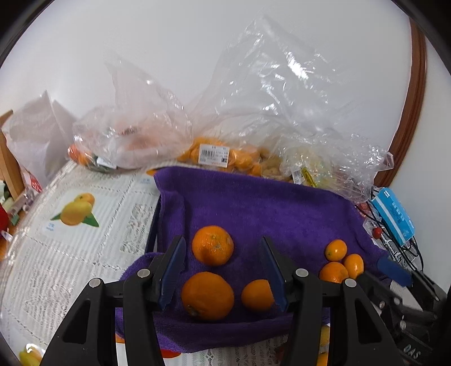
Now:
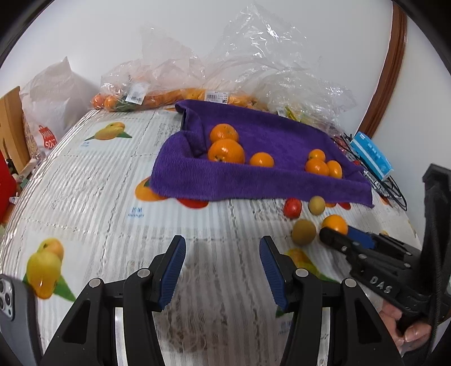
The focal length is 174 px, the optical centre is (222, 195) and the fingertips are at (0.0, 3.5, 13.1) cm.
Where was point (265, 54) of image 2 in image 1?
[283, 108]
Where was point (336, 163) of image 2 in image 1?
[358, 255]
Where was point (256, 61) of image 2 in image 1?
[268, 117]
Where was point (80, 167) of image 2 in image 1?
[44, 265]
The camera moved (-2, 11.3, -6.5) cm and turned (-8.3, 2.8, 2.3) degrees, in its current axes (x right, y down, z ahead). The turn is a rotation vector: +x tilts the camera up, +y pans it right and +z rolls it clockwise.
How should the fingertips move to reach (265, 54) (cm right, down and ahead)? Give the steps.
In image 1: (283, 108)
Lens distortion: too large to triangulate
Depth ≈ 19.3 cm
Right of the camera ≈ 6.6 cm
Down from the camera ≈ -21.5 cm
From the fingertips = (right, down, depth) − fingertips = (6.6, -21.5, 19.3) − (0.0, 3.5, 13.1) = (6.6, -25.0, 6.2) cm
Would the fingertips close on that exact spot? no
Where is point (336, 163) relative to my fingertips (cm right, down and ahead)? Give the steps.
In image 1: (358, 255)
Lens distortion: too large to triangulate
Depth ≈ 26.0 cm
Right of the camera ≈ 20.7 cm
Down from the camera ≈ -5.9 cm
From the fingertips = (right, down, depth) − fingertips = (20.7, -5.9, 26.0) − (0.0, 3.5, 13.1) = (20.7, -9.4, 12.9) cm
Would the fingertips close on that exact spot? no
